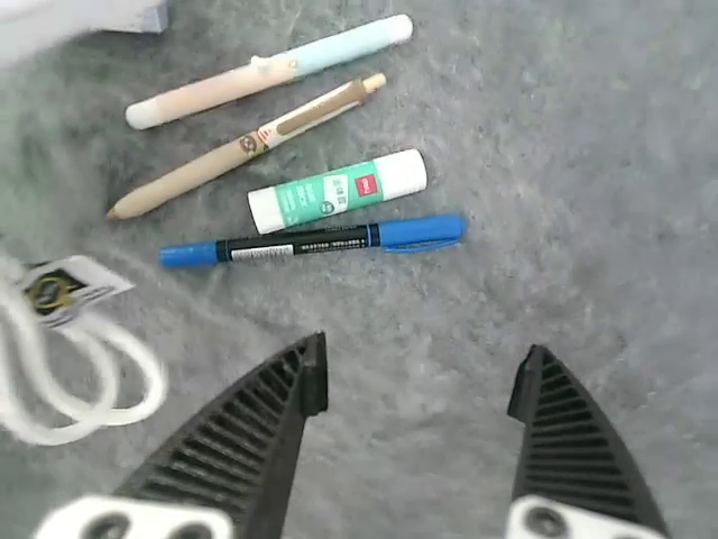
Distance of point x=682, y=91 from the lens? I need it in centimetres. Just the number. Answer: 27.3
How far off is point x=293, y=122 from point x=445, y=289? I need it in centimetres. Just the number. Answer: 11.0
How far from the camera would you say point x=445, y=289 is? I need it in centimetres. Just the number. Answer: 24.9
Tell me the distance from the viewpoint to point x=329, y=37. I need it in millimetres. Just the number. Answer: 256
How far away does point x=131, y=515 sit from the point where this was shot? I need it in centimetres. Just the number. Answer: 7.3
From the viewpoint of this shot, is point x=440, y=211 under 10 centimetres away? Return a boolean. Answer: False
